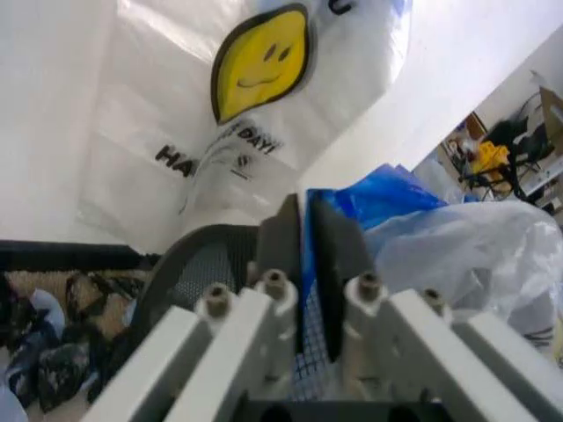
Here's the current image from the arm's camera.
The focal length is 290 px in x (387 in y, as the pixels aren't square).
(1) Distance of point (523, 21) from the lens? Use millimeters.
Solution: The camera is separated from point (523, 21) by 461 millimetres.
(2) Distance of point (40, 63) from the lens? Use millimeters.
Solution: The camera is separated from point (40, 63) by 249 millimetres.
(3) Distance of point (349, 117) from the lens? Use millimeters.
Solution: The camera is separated from point (349, 117) by 370 millimetres.
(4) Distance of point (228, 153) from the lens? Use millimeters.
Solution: The camera is separated from point (228, 153) by 383 millimetres.
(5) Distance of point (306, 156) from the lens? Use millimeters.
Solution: The camera is separated from point (306, 156) by 421 millimetres.
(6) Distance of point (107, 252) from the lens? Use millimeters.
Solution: The camera is separated from point (107, 252) by 454 millimetres.
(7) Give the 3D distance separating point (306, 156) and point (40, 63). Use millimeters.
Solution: A string stretched from point (306, 156) to point (40, 63) would measure 305 millimetres.
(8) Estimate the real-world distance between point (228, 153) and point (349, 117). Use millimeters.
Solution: The straight-line distance between point (228, 153) and point (349, 117) is 163 millimetres.
